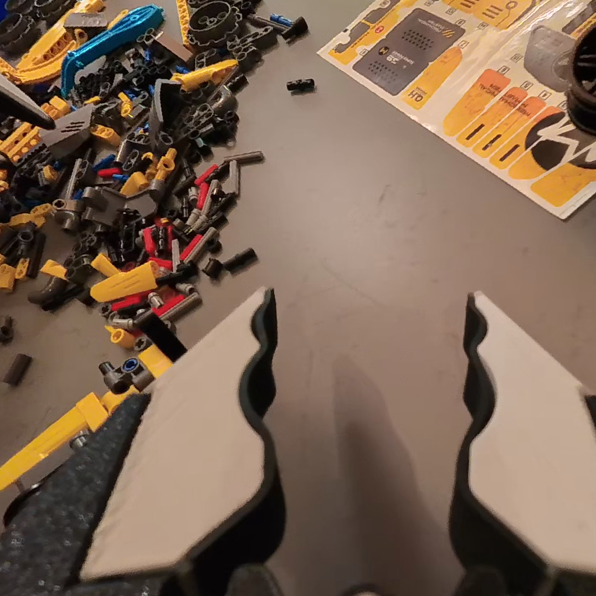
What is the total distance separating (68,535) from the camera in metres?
0.07

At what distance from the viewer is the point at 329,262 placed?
20.7 centimetres

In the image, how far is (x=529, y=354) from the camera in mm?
94

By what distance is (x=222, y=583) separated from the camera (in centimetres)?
6.6

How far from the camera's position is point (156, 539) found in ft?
0.22

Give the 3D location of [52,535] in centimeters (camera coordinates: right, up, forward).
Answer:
(-3.5, -3.5, 7.0)

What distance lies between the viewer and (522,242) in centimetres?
16.9

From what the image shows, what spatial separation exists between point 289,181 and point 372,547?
0.18 metres

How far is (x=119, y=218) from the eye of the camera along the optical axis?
27.8cm

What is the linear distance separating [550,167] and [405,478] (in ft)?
0.47

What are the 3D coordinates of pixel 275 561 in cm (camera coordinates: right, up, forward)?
(-0.7, -9.4, 15.5)

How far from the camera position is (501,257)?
170 mm

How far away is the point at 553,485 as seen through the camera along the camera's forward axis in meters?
0.06

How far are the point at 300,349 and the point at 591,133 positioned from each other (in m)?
0.14

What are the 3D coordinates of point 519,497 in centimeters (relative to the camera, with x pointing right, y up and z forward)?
(3.5, -3.1, 6.3)
